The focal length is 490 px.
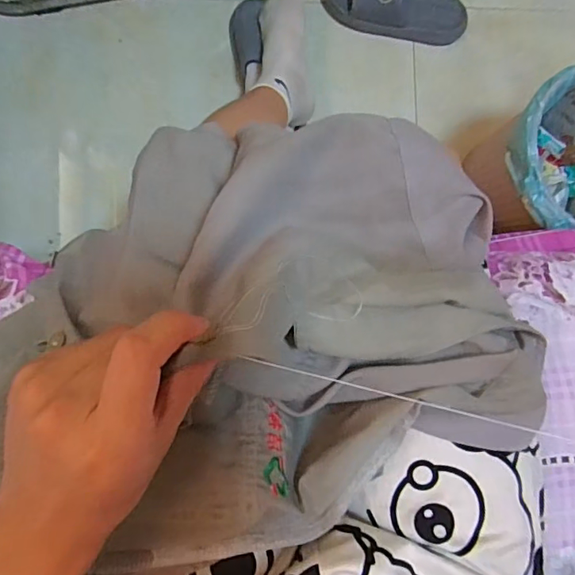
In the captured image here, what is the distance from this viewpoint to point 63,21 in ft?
2.74

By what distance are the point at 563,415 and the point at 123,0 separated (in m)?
0.90

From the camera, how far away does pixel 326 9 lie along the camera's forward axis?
0.88 m

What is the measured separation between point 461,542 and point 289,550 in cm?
11.9

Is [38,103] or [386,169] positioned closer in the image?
[386,169]

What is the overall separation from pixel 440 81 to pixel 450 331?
0.75 meters

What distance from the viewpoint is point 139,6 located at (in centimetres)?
84.5

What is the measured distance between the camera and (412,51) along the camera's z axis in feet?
3.01

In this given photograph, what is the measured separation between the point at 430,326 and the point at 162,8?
0.78 metres

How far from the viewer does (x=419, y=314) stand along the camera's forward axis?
0.34 m

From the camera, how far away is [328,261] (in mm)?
319

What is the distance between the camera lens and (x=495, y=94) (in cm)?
94.8

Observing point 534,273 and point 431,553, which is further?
point 534,273

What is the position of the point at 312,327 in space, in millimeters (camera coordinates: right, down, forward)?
(16, 26, 326)

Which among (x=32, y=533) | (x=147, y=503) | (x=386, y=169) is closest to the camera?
(x=32, y=533)

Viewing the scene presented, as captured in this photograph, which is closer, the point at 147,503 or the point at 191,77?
the point at 147,503

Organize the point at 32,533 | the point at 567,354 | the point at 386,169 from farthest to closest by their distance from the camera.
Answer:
1. the point at 567,354
2. the point at 386,169
3. the point at 32,533

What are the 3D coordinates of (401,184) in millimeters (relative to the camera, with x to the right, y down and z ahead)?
(83, -75, 356)

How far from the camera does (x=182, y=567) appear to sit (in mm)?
323

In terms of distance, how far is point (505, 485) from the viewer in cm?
35.8

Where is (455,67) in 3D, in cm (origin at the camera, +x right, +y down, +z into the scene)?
(32.2, -42.3, 93.8)

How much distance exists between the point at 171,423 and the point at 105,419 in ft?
0.17

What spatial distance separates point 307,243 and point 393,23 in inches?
28.01
